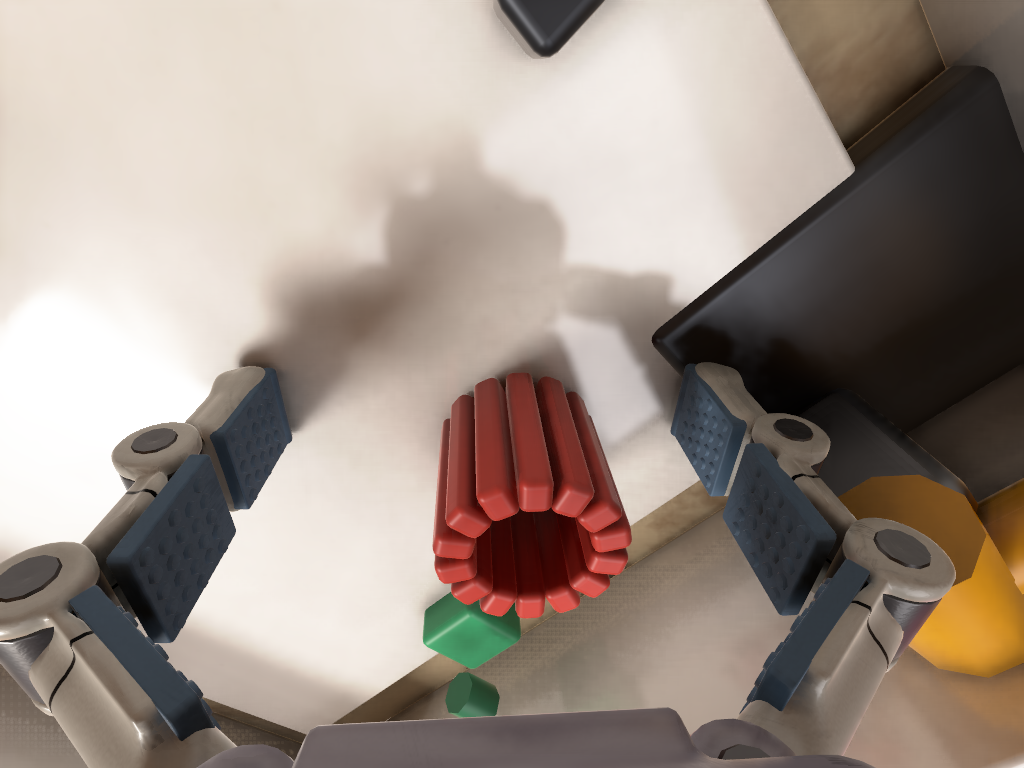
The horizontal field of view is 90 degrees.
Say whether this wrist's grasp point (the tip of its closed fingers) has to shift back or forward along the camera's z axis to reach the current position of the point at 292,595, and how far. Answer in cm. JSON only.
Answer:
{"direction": "forward", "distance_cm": 3.7}

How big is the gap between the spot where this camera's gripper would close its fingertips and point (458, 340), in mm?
19

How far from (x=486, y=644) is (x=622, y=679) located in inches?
1.84

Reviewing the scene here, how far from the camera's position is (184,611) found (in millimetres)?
93

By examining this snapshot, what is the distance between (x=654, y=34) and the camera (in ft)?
0.327

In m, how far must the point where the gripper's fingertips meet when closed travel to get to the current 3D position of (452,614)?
0.081

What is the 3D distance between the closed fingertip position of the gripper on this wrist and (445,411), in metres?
0.011

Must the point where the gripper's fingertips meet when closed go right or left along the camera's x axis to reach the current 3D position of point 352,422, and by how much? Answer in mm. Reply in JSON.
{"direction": "left", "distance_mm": 36}

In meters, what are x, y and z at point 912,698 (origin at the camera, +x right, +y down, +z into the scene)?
(0.092, 0.072, 0.118)

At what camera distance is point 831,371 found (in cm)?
14.2

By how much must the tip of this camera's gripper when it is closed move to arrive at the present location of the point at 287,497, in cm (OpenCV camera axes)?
(-5.9, 3.0, 1.4)

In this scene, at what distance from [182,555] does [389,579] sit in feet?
0.303

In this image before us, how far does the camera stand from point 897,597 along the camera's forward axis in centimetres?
8.0

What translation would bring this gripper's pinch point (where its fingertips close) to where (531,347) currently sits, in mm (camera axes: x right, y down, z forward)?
(13, -13, -7)

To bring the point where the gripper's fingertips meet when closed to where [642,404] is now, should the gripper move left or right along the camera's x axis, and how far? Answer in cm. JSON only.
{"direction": "right", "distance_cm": 4.4}

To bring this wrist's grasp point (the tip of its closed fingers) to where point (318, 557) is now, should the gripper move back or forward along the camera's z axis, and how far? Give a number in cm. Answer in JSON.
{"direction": "forward", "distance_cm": 2.8}

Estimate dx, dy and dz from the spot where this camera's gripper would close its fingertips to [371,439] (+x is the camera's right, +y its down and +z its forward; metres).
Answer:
(-0.032, 0.012, 0.005)

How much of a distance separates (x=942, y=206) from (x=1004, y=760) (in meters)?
0.118

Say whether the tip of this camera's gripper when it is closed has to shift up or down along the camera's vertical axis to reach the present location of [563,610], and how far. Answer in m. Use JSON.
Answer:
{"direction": "down", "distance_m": 0.050}

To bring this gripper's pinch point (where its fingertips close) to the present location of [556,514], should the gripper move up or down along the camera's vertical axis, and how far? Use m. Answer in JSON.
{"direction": "down", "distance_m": 0.031}
